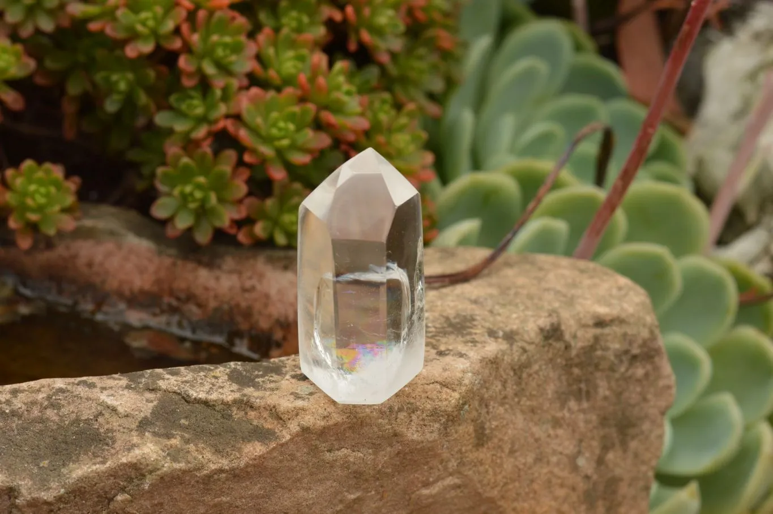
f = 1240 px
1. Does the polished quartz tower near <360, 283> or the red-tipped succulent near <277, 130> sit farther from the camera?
The red-tipped succulent
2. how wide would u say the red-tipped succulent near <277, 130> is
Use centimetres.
2.7 cm
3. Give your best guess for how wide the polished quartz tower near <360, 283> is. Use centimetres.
2.8 cm
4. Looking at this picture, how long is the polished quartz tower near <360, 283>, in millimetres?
57 mm
